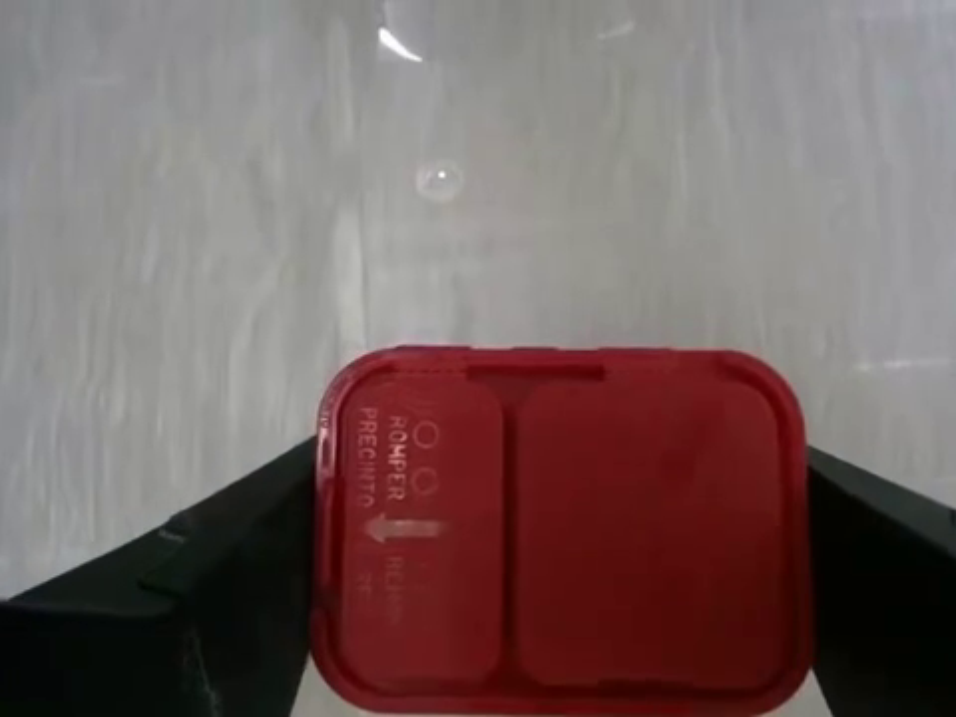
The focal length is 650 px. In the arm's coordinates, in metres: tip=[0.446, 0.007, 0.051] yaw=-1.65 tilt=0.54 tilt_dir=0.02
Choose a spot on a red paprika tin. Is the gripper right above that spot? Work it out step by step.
Red paprika tin: pixel (558, 528)
Where the gripper would land: (559, 466)
Offset right in the image ≈ -0.001 m
Offset up in the image ≈ -0.008 m
Image right, in the arm's axes = (cos(yaw), sin(yaw)) = (cos(-1.65), sin(-1.65)) = (-0.079, -0.997)
Image up, in the arm's axes = (-sin(yaw), cos(yaw)) = (0.997, -0.079)
Move = offset right × image right + offset up × image up = -0.001 × (-0.079, -0.997) + (-0.008) × (0.997, -0.079) = (-0.008, 0.002) m
Target = tip + move = (0.446, 0.007) + (-0.008, 0.002) = (0.438, 0.009) m
Length of the move = √((-0.008)² + 0.002²) = 0.008 m
Lined up (within 0.02 m)? 0.008 < 0.02, so yes
